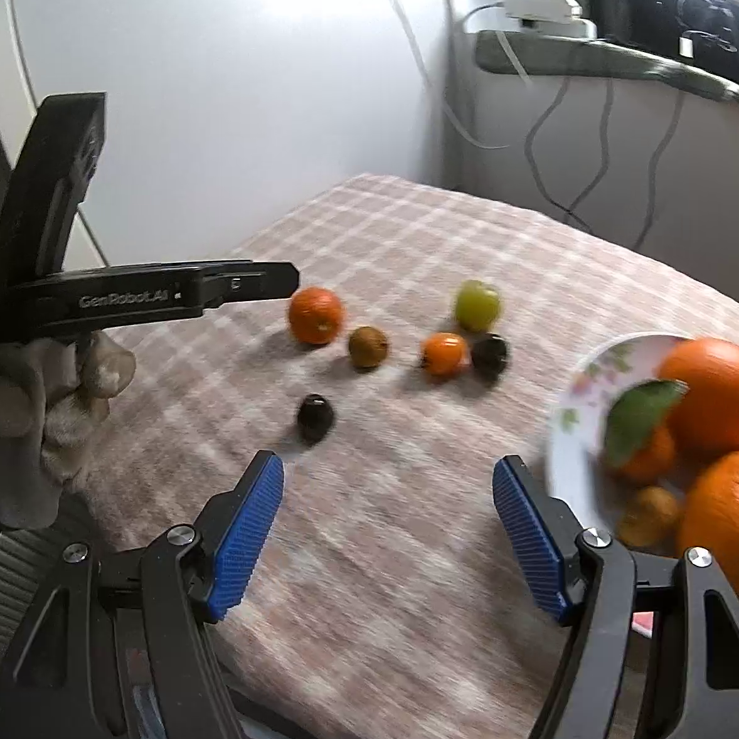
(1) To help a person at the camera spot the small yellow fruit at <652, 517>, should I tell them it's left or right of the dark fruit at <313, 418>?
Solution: right
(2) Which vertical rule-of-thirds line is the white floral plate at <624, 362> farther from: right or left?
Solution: left
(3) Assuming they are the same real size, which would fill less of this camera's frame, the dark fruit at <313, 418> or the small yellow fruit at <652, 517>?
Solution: the dark fruit
